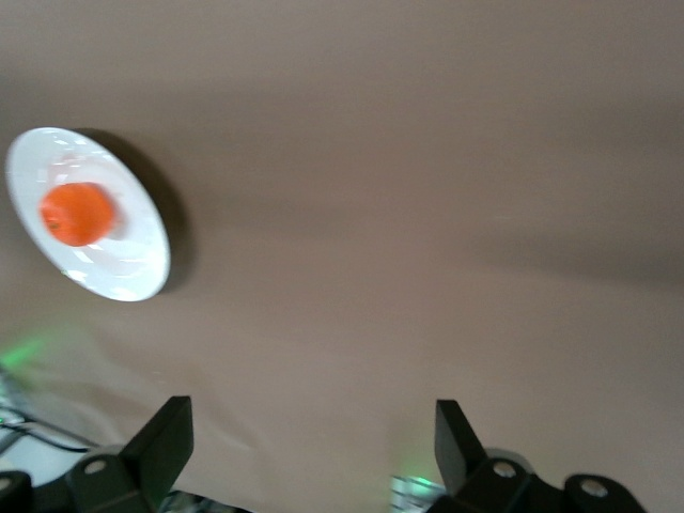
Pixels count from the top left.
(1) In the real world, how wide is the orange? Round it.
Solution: The physical width of the orange comes out to 7 centimeters.
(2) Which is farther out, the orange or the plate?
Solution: Comparing the orange with the plate, the object at greater depth is the plate.
